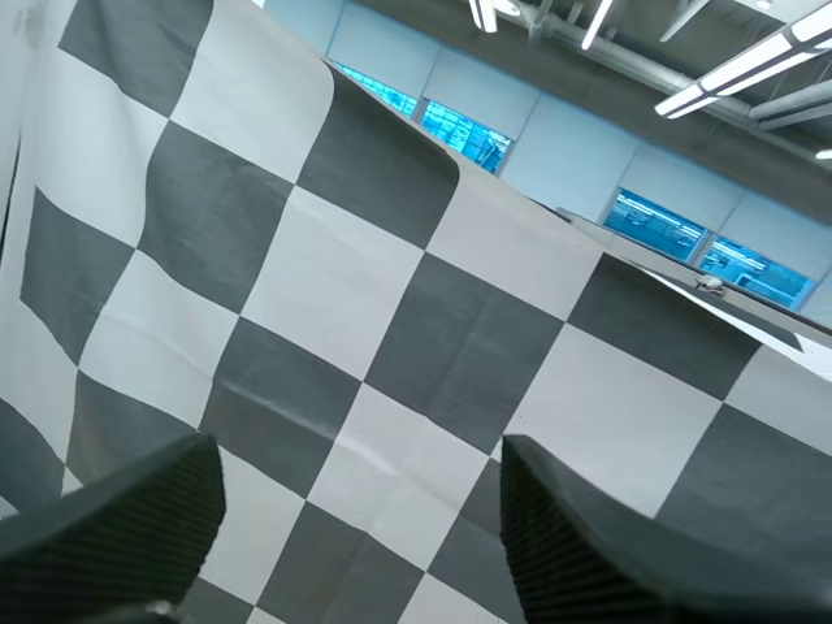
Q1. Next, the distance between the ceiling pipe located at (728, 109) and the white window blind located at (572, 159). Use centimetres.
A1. 141.7 centimeters

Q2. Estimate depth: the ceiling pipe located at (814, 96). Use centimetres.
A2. 374.4 centimeters

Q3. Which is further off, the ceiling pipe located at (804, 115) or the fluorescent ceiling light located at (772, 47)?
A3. the ceiling pipe

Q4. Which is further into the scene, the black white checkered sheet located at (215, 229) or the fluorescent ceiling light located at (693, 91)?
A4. the fluorescent ceiling light

